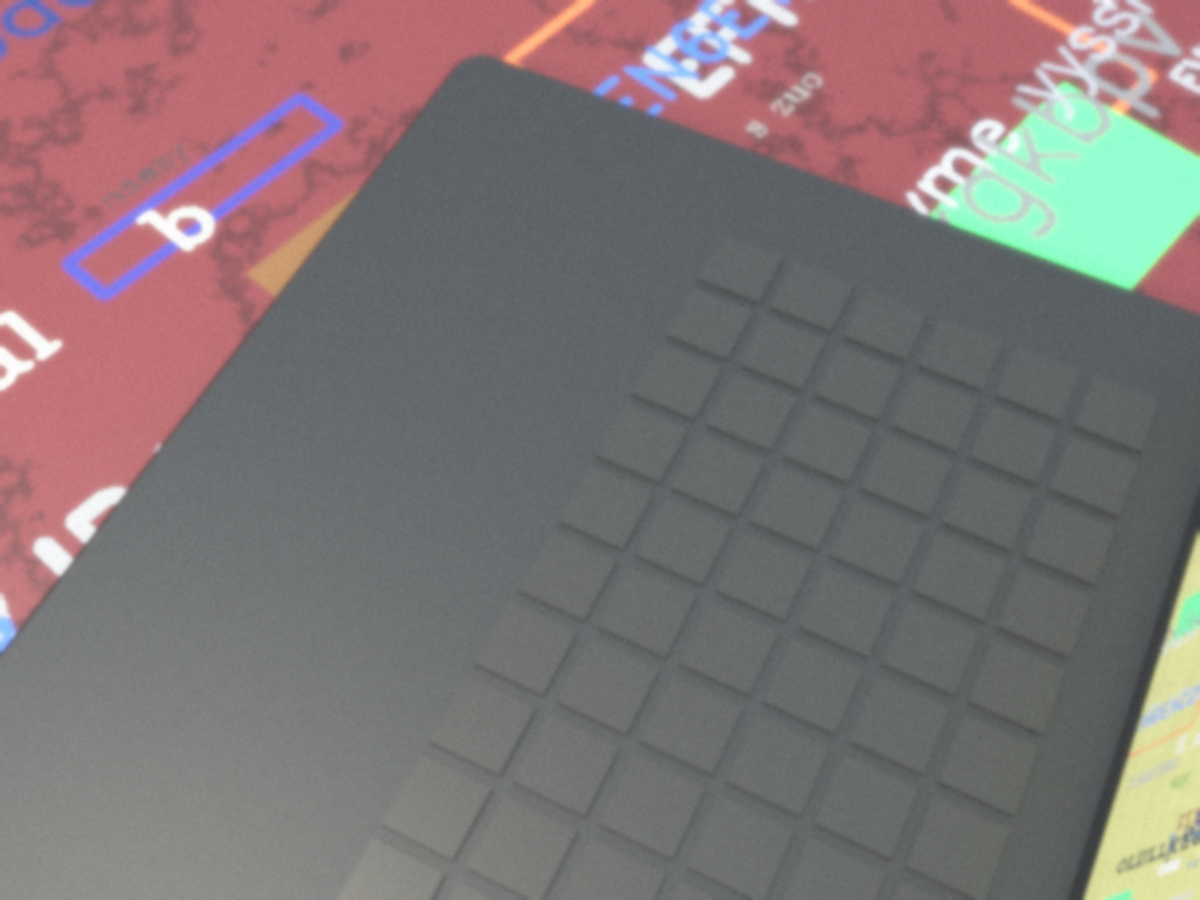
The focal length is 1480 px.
**i need the depth for point (527, 717)
Answer in a sentence.**
The camera's distance to point (527, 717) comes out to 11.8 inches.

**Let me know whether point (774, 595) is farther from the camera than 9 inches.**
yes

**the depth at point (953, 684)? Answer in a sentence.**
The camera's distance to point (953, 684) comes out to 12.1 inches.

**Looking at this photo, what's the depth of point (566, 883)? Answer in a sentence.**
The distance from the camera to point (566, 883) is 11.2 inches.

**Check which of point (150, 889) and point (939, 376) is farther from the camera. Answer in a sentence.**
For point (150, 889) versus point (939, 376), the deeper object is point (939, 376).

**Please tell me the depth of point (757, 646) as seen from the camera. Answer in a sentence.**
The distance between the lens and point (757, 646) is 12.2 inches.

